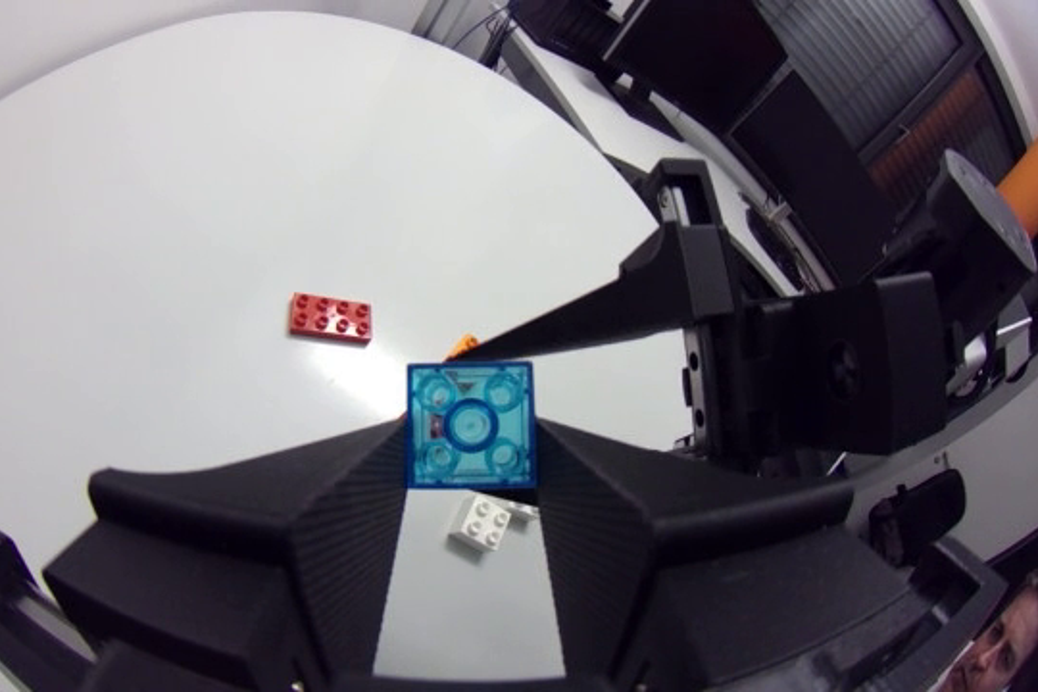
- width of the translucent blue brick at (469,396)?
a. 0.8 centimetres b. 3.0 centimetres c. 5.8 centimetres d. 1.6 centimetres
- b
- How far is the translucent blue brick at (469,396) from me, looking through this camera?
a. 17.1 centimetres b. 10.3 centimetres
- b
